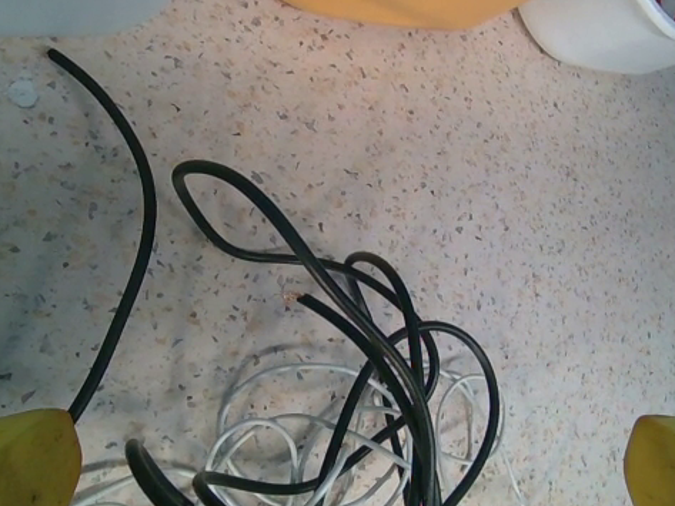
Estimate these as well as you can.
(1) Who's farther from the camera here, the point at x=320, y=93 or the point at x=542, y=67?
Solution: the point at x=542, y=67
(2) Work out how far the point at x=271, y=404 is from the camera's viewpoint.
Solution: 18.1 cm
(3) depth of the point at x=122, y=499
Solution: 15.3 cm
(4) how far the point at x=542, y=67 from the point at x=122, y=499
Solution: 27.8 cm
(5) Find the depth of the point at x=66, y=110.
Solution: 15.7 cm
(6) the depth at the point at x=16, y=133?
Solution: 14.9 cm
(7) Between the point at x=271, y=404 and the point at x=16, y=133, how far is it?
Solution: 10.9 cm
